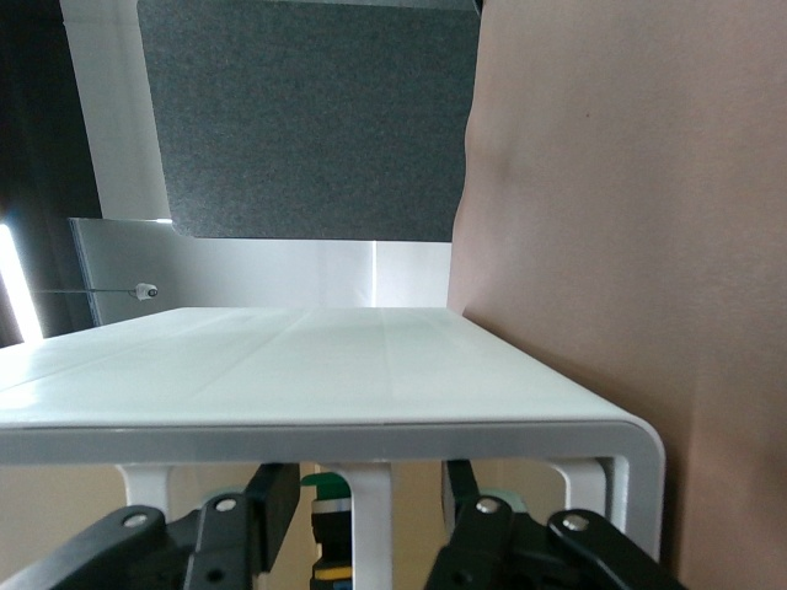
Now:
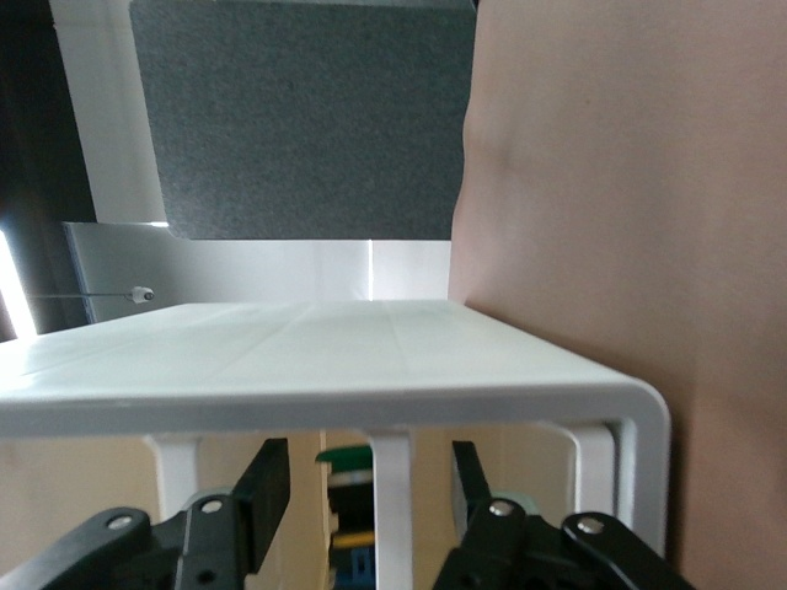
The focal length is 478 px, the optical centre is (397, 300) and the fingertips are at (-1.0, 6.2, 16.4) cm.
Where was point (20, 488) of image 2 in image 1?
out of view
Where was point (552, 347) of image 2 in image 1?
[546, 371]
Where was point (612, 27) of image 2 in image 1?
[615, 39]
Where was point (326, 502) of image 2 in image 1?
[310, 528]
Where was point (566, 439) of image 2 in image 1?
[556, 474]
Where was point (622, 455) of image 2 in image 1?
[614, 494]
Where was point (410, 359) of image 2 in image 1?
[396, 382]
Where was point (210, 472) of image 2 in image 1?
[182, 500]
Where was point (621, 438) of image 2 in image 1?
[614, 476]
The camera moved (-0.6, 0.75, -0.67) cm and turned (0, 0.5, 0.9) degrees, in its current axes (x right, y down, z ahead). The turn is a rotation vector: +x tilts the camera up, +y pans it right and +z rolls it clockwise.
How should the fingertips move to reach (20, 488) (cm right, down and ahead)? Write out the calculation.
In image 1: out of view, so can't triangulate
Depth ~ 16.0 cm
Right of the camera = (x - centre x) * depth / focal length = (20 - 397) * 16.0 / 478 = -12.6 cm
Down from the camera = (y - centre y) * depth / focal length = (488 - 300) * 16.0 / 478 = 6.3 cm
Offset = (right, down, depth) - fingertips = (-12.6, 6.3, 16.0) - (-1.0, 6.2, 16.4) = (-11.6, 0.1, -0.4) cm
If I closed now, would that point be between the fingertips? no
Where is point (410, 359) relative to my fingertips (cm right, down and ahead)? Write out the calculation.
In image 1: (396, 382)
Lens distortion: small
Without the rotation = (396, 382) rotated by (0, -0.5, -0.9) degrees = (393, 382)
Parallax in y = 382 - 359 = 23 px
Pixels from centre = 382 - 300 = 82 px
Depth = (focal length * move down - pixels from centre * move ahead) / parallax = (478 * 0.75 - 82 * (-0.67)) / 23 = (358.5 - (-54.94)) / 23 = 413.44 / 23 = 18.0 cm
Right of the camera = (x - centre x) * depth / focal length = (410 - 397) * 18.0 / 478 = 0.5 cm
Down from the camera = (y - centre y) * depth / focal length = (359 - 300) * 18.0 / 478 = 2.2 cm
Offset = (right, down, depth) - fingertips = (0.5, 2.2, 18.0) - (-1.0, 6.2, 16.4) = (1.5, -4.0, 1.6) cm
If I closed now, would that point be between the fingertips? no
